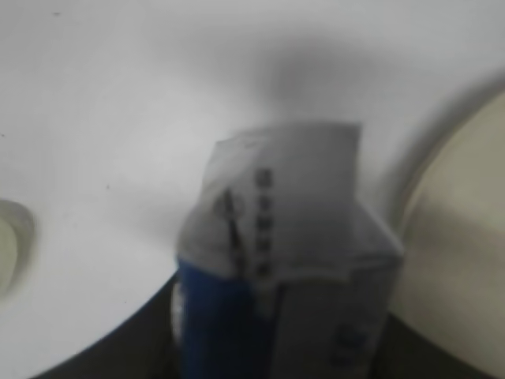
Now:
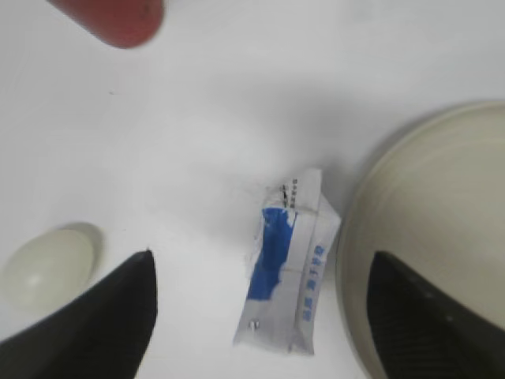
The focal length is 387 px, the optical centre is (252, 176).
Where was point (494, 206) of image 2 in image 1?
out of view
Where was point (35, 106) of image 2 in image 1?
out of view
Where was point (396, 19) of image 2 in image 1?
out of view
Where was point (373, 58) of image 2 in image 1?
out of view
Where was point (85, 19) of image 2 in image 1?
out of view
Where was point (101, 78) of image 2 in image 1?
out of view
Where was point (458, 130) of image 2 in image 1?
out of view
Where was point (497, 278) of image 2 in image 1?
out of view
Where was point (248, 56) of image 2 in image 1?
out of view
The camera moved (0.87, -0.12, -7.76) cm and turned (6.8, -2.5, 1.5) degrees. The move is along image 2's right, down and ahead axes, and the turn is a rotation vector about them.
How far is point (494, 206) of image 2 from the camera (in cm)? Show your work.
Same point in image 1: out of view, so can't triangulate
Depth: about 24.3 cm
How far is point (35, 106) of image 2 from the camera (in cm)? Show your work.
Same point in image 1: out of view, so can't triangulate
Depth: about 27.9 cm
